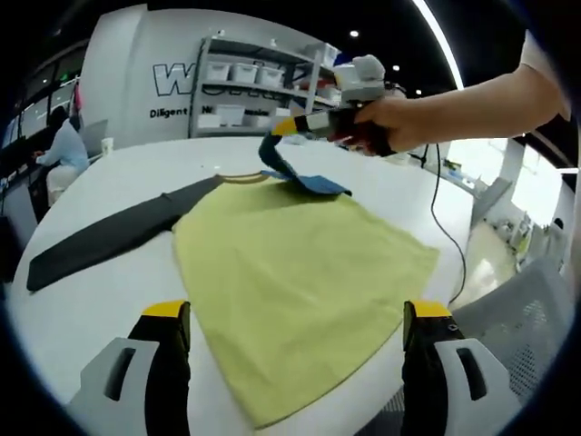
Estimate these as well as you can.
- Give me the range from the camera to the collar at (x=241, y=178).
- 43.2 cm.
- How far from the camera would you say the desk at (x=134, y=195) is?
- 28.8 cm.
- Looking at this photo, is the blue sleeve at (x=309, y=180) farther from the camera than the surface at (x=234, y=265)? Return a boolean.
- True
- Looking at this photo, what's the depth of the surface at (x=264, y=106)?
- 259.1 cm.
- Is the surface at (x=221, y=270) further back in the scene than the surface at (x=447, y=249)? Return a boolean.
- False
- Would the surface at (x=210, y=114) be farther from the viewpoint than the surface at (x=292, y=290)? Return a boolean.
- True
